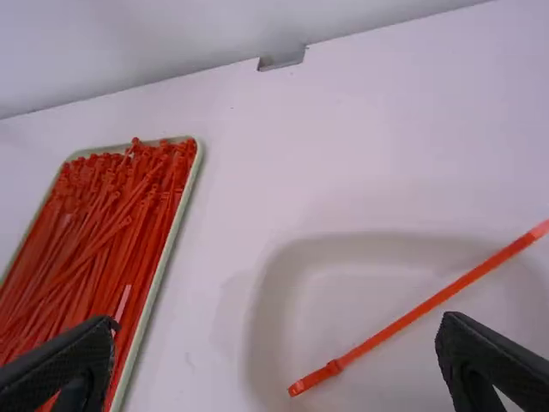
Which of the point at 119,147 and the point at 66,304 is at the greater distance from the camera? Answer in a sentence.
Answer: The point at 119,147 is deeper.
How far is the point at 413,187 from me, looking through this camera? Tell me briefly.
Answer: About 28.0 cm from the camera.
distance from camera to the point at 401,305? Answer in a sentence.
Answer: That's 23.9 cm.
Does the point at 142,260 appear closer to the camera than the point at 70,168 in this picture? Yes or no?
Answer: Yes
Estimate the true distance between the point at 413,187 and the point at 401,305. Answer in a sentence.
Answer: I get 10.0 cm.
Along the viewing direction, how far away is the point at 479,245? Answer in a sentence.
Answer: The camera is 21.7 cm from the point at 479,245.
